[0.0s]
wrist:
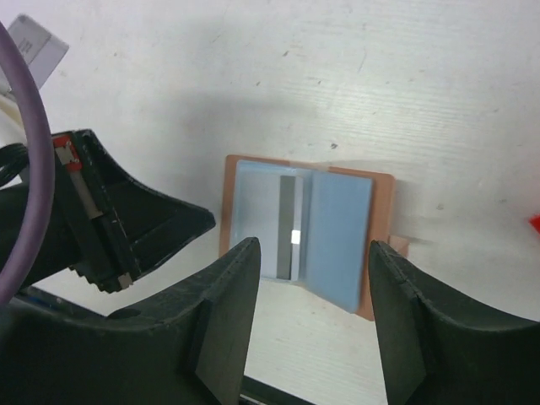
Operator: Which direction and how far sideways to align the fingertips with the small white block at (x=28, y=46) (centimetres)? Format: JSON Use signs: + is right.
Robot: {"right_cm": -14.5}
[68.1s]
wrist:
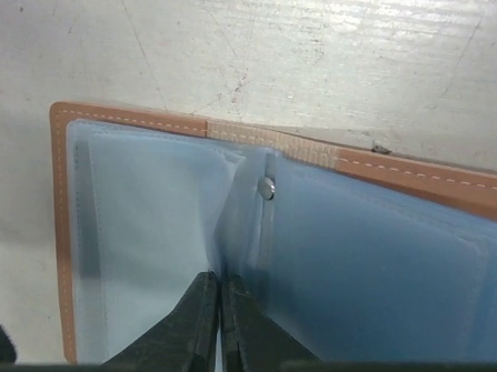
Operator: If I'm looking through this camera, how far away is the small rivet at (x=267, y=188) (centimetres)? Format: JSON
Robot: {"result_cm": 13.5}
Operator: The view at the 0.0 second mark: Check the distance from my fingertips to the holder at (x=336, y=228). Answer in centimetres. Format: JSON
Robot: {"result_cm": 12.5}
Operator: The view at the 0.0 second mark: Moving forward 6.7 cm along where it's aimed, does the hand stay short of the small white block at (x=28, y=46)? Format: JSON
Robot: {"result": true}
